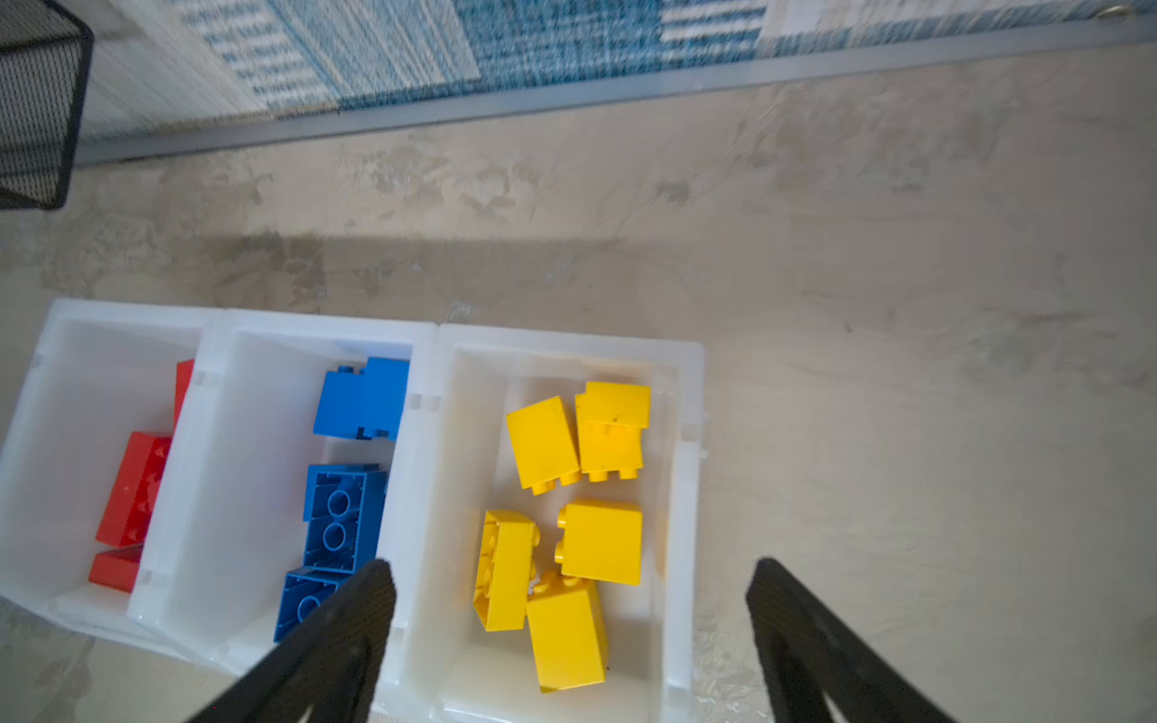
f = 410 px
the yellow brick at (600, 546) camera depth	20.4 centimetres
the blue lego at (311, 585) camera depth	22.4 centimetres
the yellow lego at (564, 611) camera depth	20.0 centimetres
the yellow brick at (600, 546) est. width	4.0 centimetres
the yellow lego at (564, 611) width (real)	3.6 centimetres
